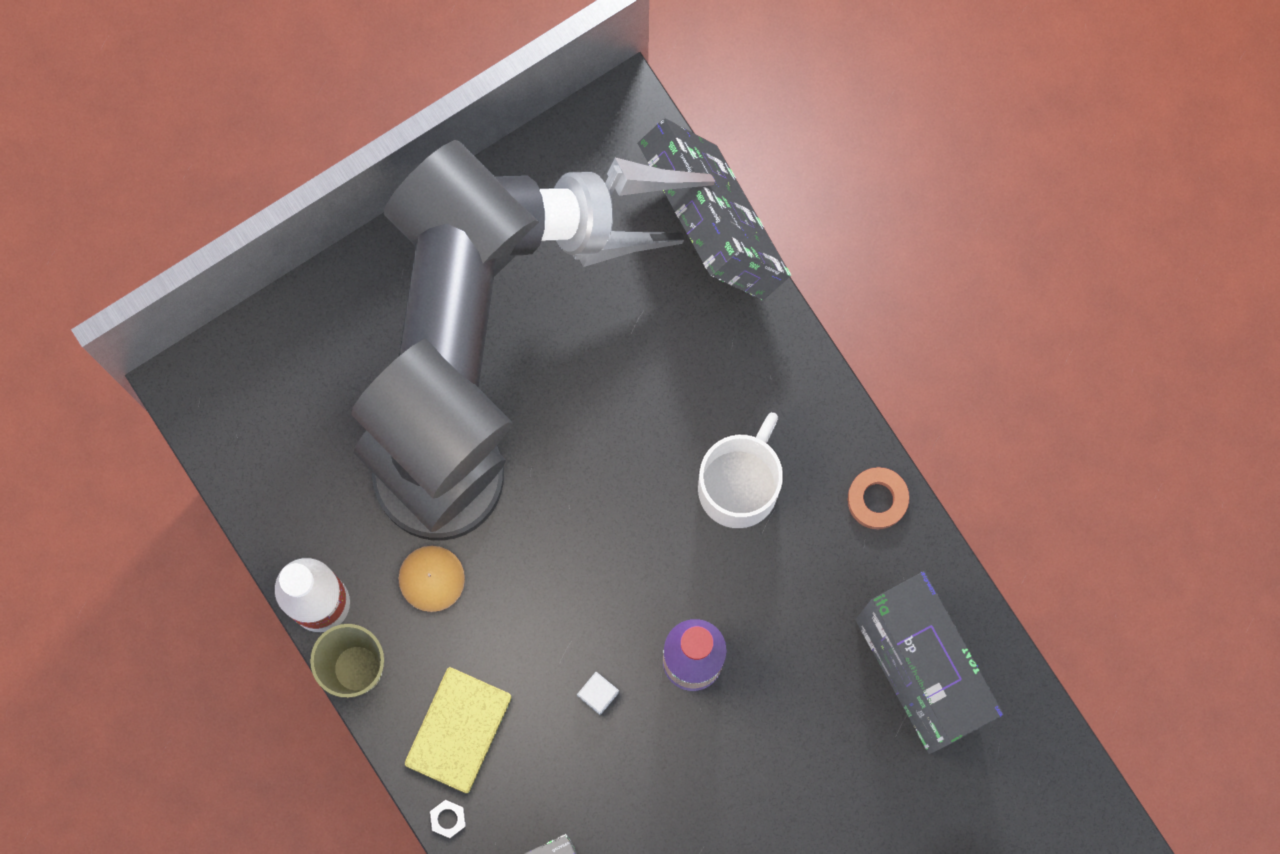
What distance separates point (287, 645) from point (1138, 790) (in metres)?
1.100

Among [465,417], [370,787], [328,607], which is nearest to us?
[465,417]

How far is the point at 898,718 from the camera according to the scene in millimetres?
3146

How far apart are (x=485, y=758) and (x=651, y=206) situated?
1.931 feet

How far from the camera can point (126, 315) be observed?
9.861 ft

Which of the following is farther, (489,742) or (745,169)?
(745,169)

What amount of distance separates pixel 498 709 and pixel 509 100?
605 millimetres

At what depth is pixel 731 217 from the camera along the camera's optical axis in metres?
3.083

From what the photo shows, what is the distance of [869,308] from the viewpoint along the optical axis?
4.078 metres

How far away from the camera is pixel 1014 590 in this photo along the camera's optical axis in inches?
158.43

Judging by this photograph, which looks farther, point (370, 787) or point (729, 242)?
point (370, 787)

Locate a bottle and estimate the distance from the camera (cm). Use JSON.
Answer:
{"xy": [312, 595], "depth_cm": 297.7}

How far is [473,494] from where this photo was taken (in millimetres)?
3046

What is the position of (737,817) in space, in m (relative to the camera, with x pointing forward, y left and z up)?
(3.131, -0.097, -0.390)

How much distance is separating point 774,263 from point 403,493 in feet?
1.416

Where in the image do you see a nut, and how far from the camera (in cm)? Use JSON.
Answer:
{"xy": [436, 815], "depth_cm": 311.4}

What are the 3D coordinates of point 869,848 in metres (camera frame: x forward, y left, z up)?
(3.126, -0.229, -0.420)

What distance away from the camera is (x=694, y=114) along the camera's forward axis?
4116 millimetres

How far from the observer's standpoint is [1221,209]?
409.9 cm
